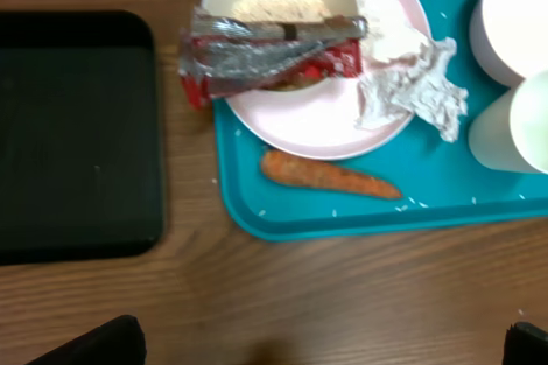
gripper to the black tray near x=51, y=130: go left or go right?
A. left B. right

A

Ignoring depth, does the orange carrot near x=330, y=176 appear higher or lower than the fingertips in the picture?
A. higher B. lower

A

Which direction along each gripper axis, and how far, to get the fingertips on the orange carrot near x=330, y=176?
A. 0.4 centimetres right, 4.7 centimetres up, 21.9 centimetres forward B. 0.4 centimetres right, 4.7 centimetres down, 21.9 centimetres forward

B

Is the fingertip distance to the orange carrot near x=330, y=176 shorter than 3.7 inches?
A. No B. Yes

A

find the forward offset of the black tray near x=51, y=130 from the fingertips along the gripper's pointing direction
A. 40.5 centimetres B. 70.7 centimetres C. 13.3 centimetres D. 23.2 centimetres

D

